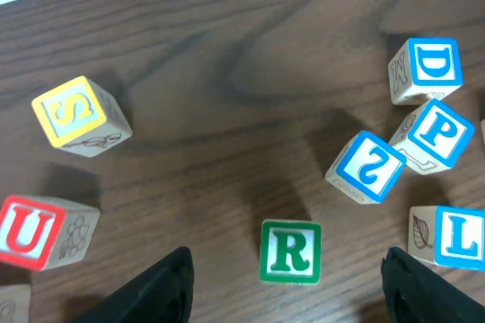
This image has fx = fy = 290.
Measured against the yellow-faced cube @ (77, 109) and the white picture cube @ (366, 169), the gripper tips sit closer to the white picture cube.
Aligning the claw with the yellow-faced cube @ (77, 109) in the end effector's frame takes 10.8 cm to the left and 3.1 cm up.
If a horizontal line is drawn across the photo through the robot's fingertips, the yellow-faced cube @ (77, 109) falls above it.
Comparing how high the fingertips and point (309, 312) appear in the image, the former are higher.
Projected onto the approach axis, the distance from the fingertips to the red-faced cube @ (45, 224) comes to 4.1 cm.
